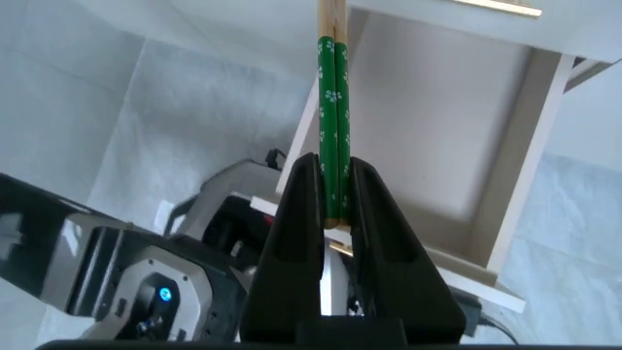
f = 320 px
Find the depth of pixel (510, 156). [meters] Round it.

The camera is separated from pixel (510, 156) by 0.55 m.

Could you work out the distance between pixel (510, 156) and pixel (151, 92)? [meters] Round it.

The segment joining pixel (510, 156) and pixel (151, 92) has a length of 1.19 m.

Pixel (276, 88) — depth? [meters] Round it.

The camera sees pixel (276, 88) at a depth of 1.09 m.

